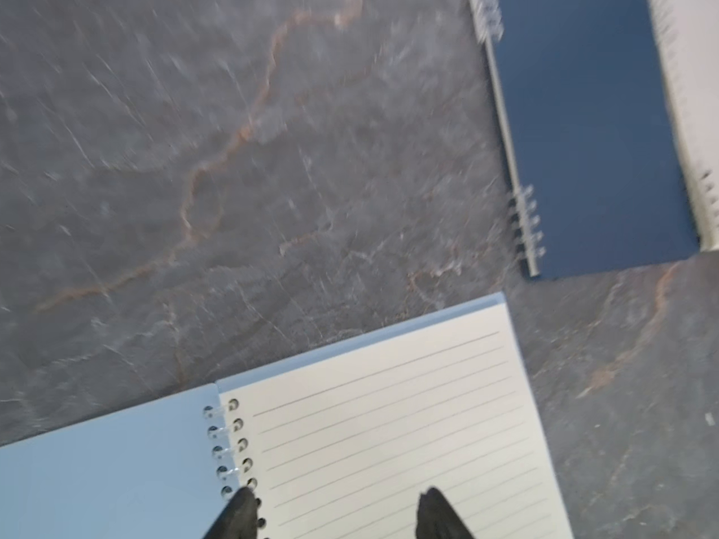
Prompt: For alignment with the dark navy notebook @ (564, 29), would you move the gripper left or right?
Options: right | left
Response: right

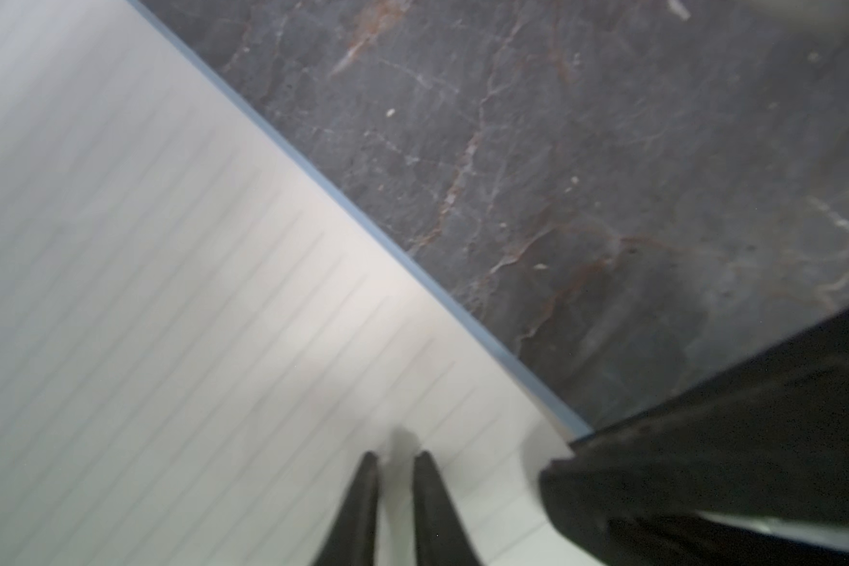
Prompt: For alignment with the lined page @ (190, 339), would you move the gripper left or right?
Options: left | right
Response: left

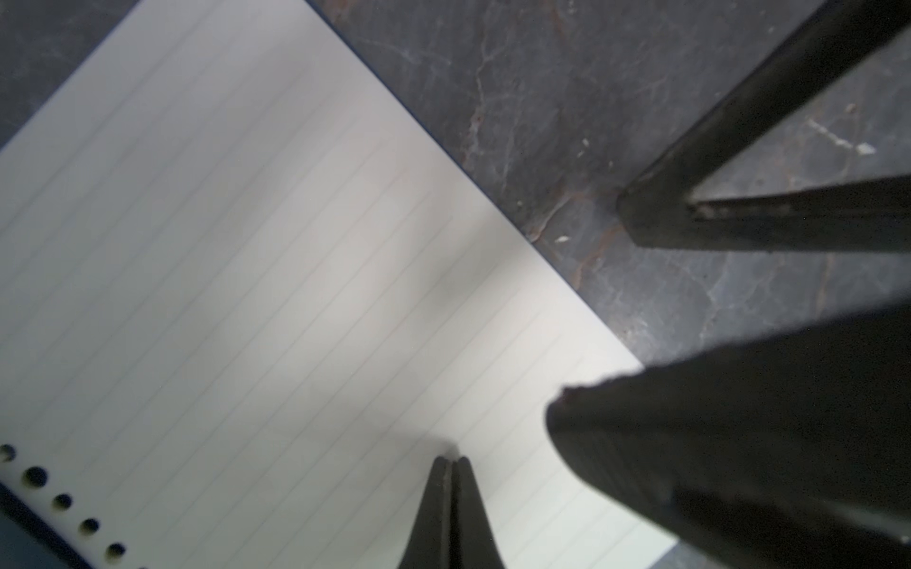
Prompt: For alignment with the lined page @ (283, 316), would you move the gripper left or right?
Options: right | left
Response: left

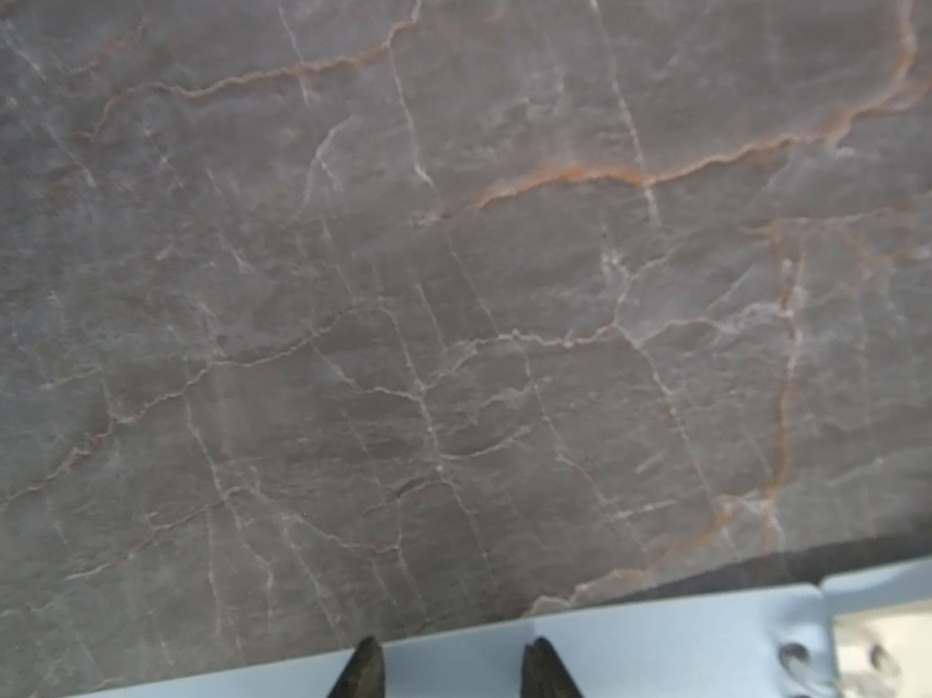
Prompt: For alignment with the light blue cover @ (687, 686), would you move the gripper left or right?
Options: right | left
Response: right

